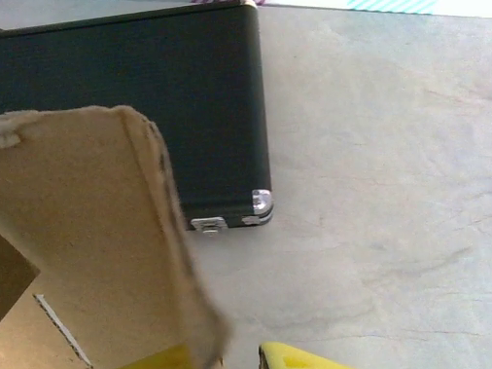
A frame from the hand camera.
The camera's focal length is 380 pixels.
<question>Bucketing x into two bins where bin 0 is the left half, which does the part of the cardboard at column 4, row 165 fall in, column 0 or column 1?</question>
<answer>column 0</answer>
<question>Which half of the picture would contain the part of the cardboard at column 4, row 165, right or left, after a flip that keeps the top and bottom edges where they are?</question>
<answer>right</answer>
